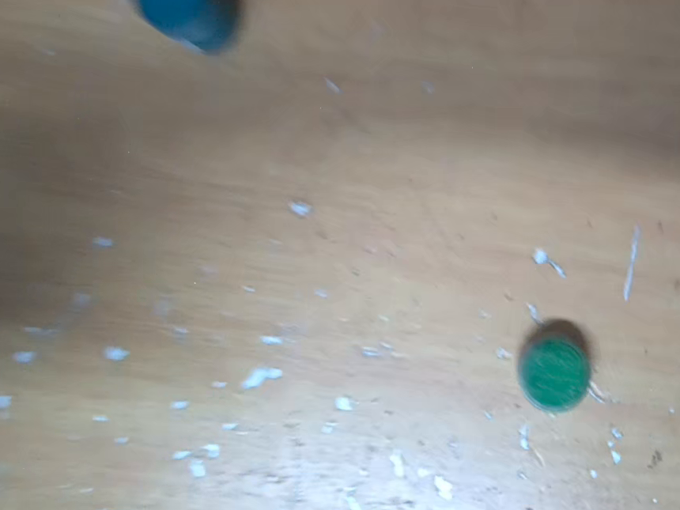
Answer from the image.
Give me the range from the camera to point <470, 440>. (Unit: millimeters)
247 mm.
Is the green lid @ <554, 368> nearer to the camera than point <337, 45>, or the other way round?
The green lid @ <554, 368>.
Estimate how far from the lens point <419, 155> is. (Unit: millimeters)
249 mm.
